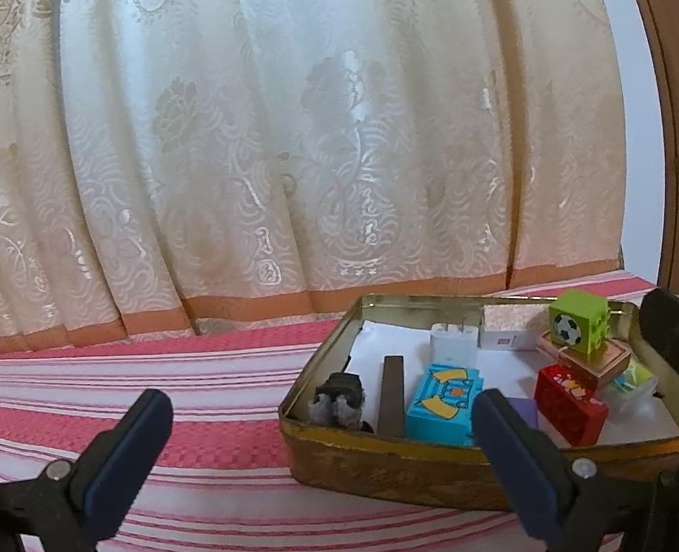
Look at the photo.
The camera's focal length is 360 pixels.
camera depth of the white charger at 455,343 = 0.261 meters
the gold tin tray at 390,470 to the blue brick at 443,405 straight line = 0.057 meters
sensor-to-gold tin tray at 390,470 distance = 0.170 meters
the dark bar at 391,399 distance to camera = 0.230 meters
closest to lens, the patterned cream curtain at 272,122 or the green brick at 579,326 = The green brick
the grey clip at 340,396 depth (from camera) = 0.201 meters
